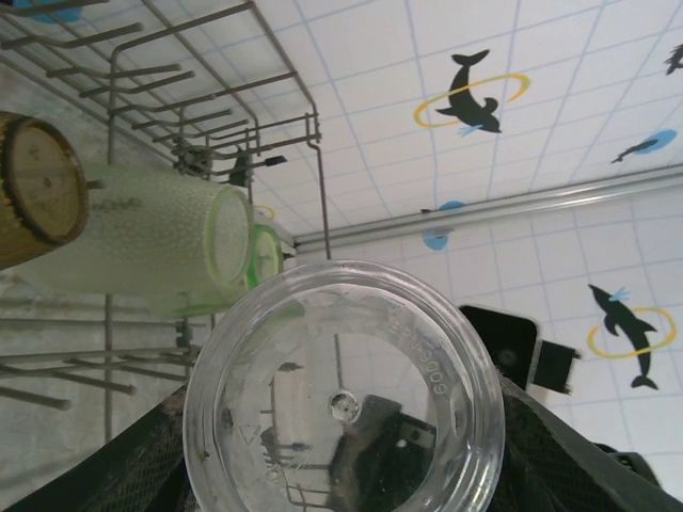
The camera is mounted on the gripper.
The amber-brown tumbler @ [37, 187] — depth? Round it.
Maybe 15 centimetres.
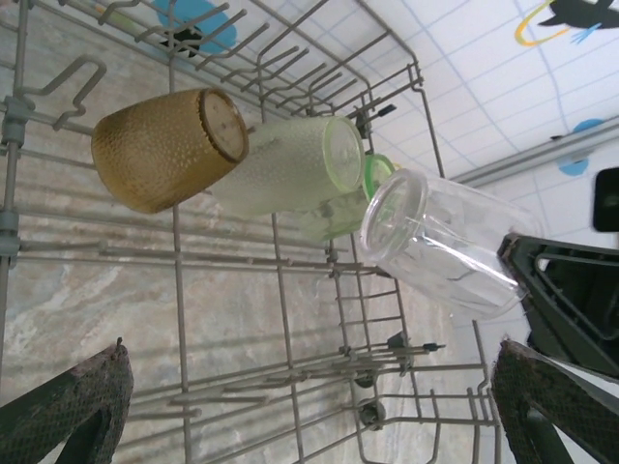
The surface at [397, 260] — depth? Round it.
Maybe 20 centimetres.
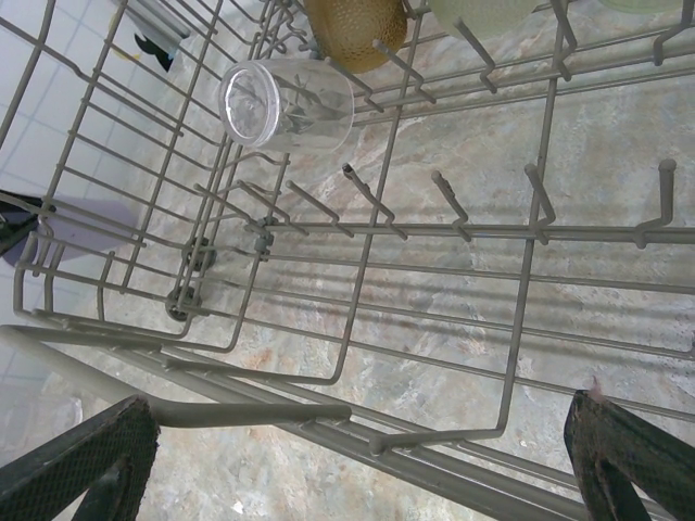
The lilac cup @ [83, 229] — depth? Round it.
Maybe 35 centimetres.
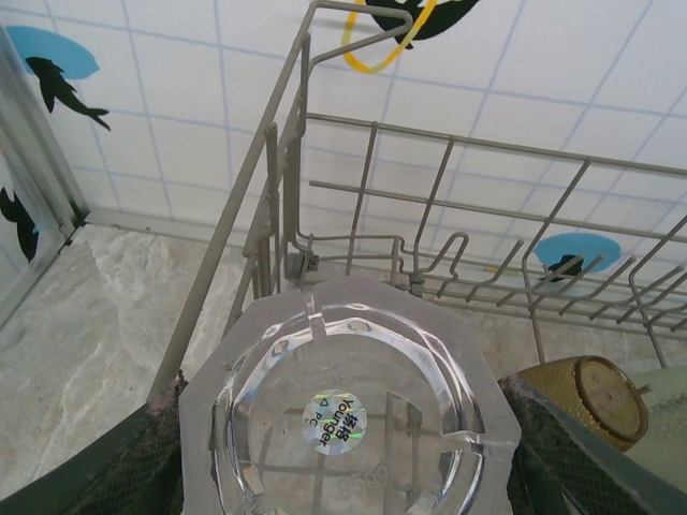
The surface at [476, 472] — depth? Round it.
Maybe 8 centimetres.
